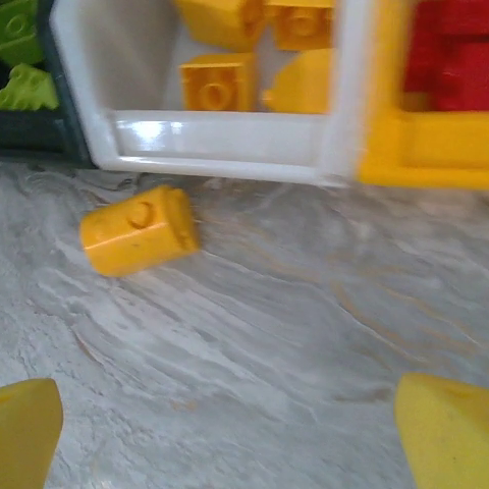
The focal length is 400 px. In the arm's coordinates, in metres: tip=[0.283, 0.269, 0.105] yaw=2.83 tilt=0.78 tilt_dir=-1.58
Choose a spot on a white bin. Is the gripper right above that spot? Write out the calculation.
White bin: pixel (123, 48)
Where the gripper would land: (285, 381)
Error right in the image ~ -0.059 m
Error up in the image ~ 0.152 m
Image right, in the arm's axes = (cos(yaw), sin(yaw)) = (cos(2.83), sin(2.83)) = (-0.952, 0.307)
Image up, in the arm's axes = (-sin(yaw), cos(yaw)) = (-0.307, -0.952)
Move = error right * image right + error up * image up = -0.059 * (-0.952, 0.307) + 0.152 * (-0.307, -0.952) = (0.010, -0.163) m
Goal = tip + move = (0.283, 0.269) + (0.010, -0.163) = (0.293, 0.106) m
Length of the move = sqrt(0.010**2 + (-0.163)**2) = 0.163 m
Lined up (within 0.02 m)? 0.163 >= 0.02, so no
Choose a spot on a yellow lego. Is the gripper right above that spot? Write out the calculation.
Yellow lego: pixel (144, 231)
Where the gripper would land: (285, 381)
Error right in the image ~ -0.055 m
Error up in the image ~ 0.065 m
Image right, in the arm's axes = (cos(yaw), sin(yaw)) = (cos(2.83), sin(2.83)) = (-0.952, 0.307)
Image up, in the arm's axes = (-sin(yaw), cos(yaw)) = (-0.307, -0.952)
Move = error right * image right + error up * image up = -0.055 * (-0.952, 0.307) + 0.065 * (-0.307, -0.952) = (0.032, -0.079) m
Goal = tip + move = (0.283, 0.269) + (0.032, -0.079) = (0.315, 0.190) m
Length of the move = sqrt(0.032**2 + (-0.079)**2) = 0.085 m
Lined up (within 0.02 m)? 0.085 >= 0.02, so no
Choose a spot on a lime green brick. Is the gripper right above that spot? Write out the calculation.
Lime green brick: pixel (31, 91)
Where the gripper would land: (285, 381)
Error right in the image ~ -0.132 m
Error up in the image ~ 0.160 m
Image right, in the arm's axes = (cos(yaw), sin(yaw)) = (cos(2.83), sin(2.83)) = (-0.952, 0.307)
Image up, in the arm's axes = (-sin(yaw), cos(yaw)) = (-0.307, -0.952)
Move = error right * image right + error up * image up = -0.132 * (-0.952, 0.307) + 0.160 * (-0.307, -0.952) = (0.077, -0.193) m
Goal = tip + move = (0.283, 0.269) + (0.077, -0.193) = (0.360, 0.076) m
Length of the move = sqrt(0.077**2 + (-0.193)**2) = 0.208 m
Lined up (within 0.02 m)? 0.208 >= 0.02, so no
